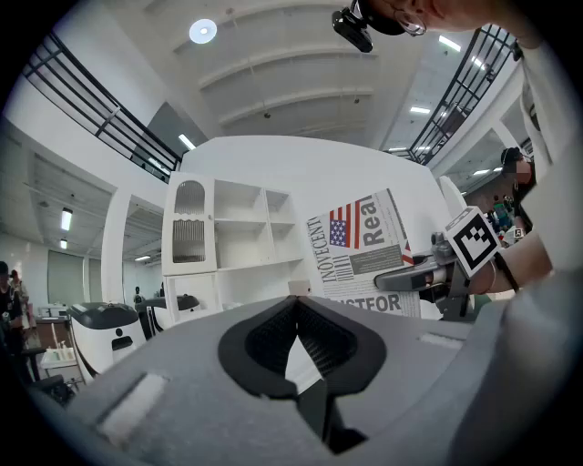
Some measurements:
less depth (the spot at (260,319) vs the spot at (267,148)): the spot at (260,319)
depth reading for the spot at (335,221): 0.9 feet
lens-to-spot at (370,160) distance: 5.1 feet
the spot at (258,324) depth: 0.2 feet
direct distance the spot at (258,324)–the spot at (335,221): 0.8 feet
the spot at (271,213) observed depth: 4.7 feet
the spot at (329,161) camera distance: 5.3 feet
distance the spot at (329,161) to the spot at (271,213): 3.3 feet
